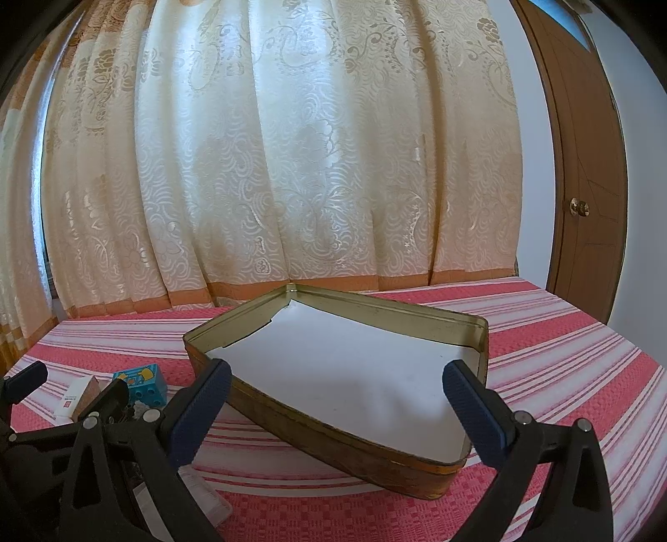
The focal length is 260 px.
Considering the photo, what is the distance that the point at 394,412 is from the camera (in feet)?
0.659

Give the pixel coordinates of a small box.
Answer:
[77, 400]

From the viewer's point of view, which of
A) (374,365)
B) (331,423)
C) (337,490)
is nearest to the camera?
(337,490)

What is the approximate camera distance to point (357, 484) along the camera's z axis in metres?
0.141

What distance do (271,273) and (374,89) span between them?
38.0cm

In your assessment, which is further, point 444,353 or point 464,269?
point 464,269

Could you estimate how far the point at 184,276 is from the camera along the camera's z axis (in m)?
0.399

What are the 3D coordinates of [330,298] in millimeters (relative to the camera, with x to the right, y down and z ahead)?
(-8, 17, 363)

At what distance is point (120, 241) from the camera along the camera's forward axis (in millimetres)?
348

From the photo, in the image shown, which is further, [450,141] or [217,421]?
[450,141]

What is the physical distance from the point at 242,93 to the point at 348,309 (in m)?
0.383

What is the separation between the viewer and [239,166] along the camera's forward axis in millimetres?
344

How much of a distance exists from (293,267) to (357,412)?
303mm

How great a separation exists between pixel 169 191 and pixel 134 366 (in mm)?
275

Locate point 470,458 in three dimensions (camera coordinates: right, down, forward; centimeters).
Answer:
(10.7, 13.6, 14.8)

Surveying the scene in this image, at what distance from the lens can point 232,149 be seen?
0.332 m

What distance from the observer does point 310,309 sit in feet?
1.257

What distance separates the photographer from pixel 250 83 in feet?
0.985
